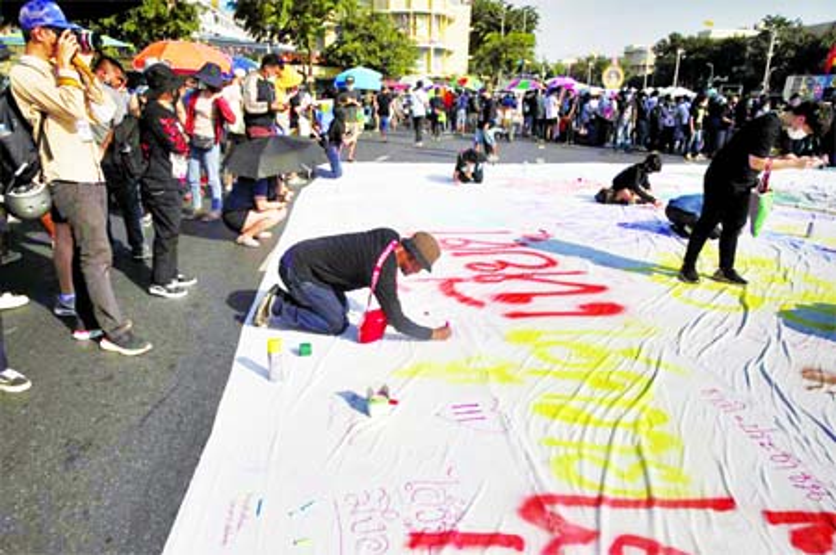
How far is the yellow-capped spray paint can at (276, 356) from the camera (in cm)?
323.6
